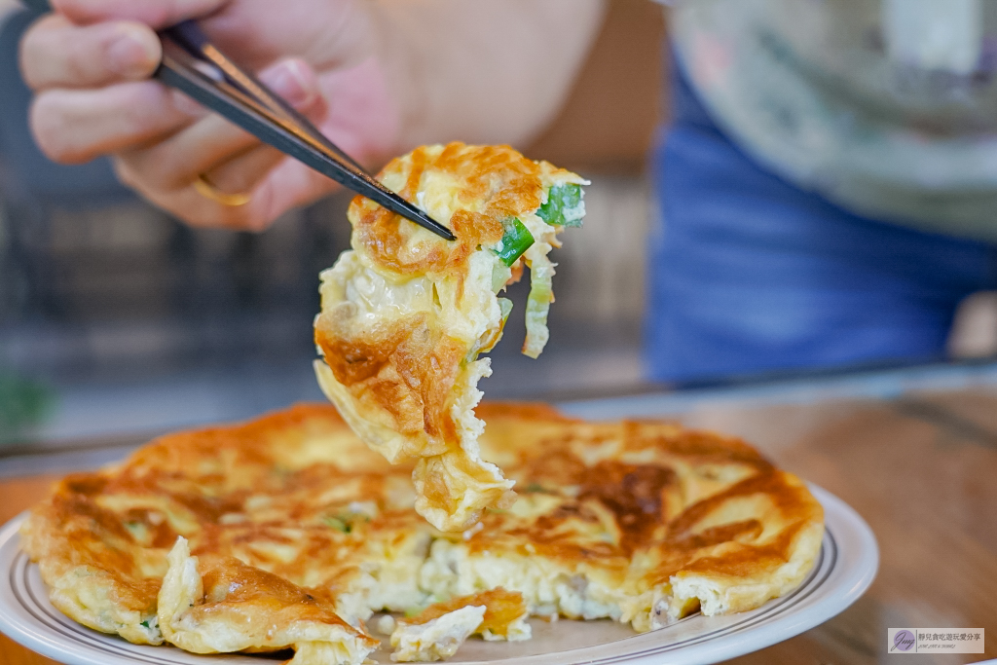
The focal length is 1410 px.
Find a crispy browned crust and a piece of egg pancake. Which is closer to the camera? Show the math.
Crispy browned crust: pixel (376, 524), depth: about 36.9 cm
Piece of egg pancake: pixel (441, 310), depth: about 32.8 cm
Compare the depths: 32.8 < 36.9
Closer: piece of egg pancake
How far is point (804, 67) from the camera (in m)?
0.535
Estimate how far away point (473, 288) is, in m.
0.322
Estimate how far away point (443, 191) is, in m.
0.335
